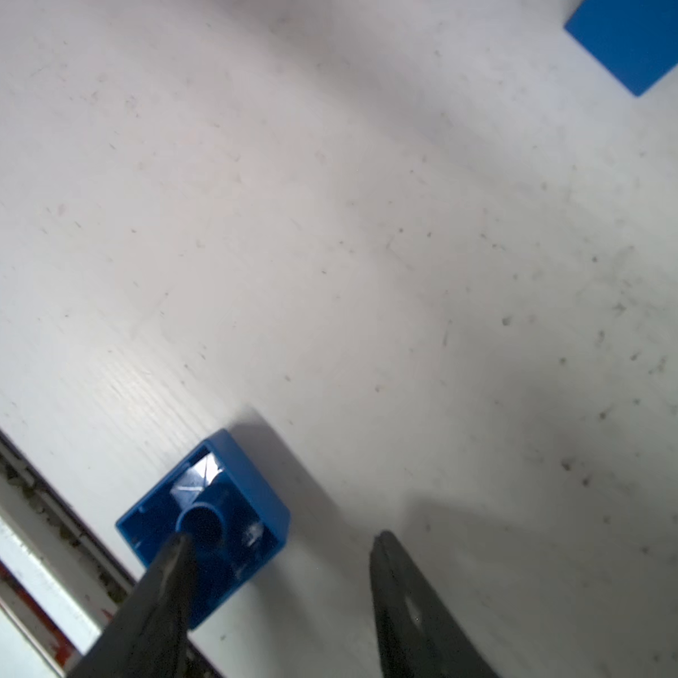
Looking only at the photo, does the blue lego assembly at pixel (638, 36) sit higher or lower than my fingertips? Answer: The blue lego assembly at pixel (638, 36) is higher in the photo.
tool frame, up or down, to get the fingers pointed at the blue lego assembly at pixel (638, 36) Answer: You'd move up.
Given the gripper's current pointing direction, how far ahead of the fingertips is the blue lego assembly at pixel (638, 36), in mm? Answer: Still 70 millimeters.
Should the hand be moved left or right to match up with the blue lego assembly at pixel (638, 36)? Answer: Right, judging by the image.
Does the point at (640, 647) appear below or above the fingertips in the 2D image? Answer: In the 2D image, the point at (640, 647) is below the fingertips.
